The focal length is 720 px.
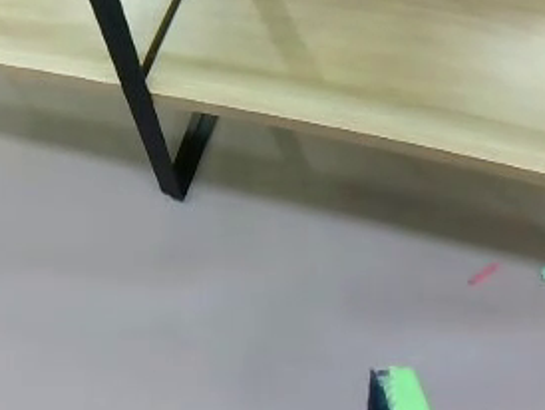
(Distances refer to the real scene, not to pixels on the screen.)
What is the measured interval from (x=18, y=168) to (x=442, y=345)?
1.402 feet

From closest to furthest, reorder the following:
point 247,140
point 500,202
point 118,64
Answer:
1. point 118,64
2. point 500,202
3. point 247,140

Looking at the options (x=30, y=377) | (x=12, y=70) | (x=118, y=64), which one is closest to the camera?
(x=118, y=64)

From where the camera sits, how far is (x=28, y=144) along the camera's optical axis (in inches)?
26.82

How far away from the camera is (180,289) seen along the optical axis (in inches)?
23.78

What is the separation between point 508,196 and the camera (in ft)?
2.058

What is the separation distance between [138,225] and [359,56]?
25.5cm

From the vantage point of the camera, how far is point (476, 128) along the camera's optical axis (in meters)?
0.474

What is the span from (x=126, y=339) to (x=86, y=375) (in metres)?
0.045

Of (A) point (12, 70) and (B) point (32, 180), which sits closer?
(A) point (12, 70)

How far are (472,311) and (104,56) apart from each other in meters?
0.360

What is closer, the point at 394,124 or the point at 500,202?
the point at 394,124

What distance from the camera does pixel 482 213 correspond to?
621mm

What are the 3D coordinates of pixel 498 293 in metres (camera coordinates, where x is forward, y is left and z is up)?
(0.587, -0.193, -0.074)

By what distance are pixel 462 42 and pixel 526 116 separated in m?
0.075

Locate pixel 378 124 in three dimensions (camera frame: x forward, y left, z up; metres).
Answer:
(0.480, -0.073, 0.054)

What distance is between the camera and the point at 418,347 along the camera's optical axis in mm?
570

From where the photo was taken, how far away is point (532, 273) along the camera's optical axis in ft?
1.947

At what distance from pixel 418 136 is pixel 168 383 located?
0.916 feet

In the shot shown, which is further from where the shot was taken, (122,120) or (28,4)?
(122,120)

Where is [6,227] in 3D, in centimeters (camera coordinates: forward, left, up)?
(64.1, 24.8, -2.2)

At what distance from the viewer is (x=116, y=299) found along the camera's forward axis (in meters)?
0.603

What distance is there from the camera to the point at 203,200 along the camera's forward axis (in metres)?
0.642
